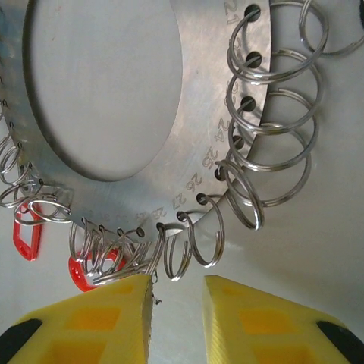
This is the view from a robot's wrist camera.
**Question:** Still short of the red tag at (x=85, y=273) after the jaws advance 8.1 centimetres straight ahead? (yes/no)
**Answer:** No.

